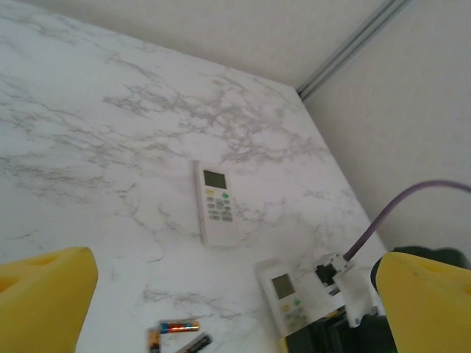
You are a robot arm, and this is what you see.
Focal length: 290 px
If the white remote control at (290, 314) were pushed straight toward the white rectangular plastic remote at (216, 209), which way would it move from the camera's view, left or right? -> Left.
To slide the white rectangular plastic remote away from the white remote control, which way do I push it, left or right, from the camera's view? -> Left.
